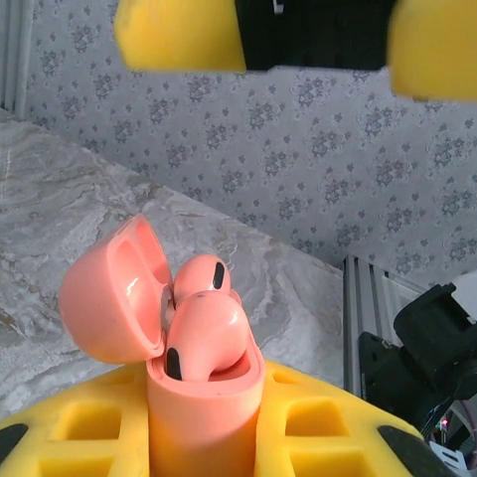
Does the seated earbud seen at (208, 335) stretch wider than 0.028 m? No
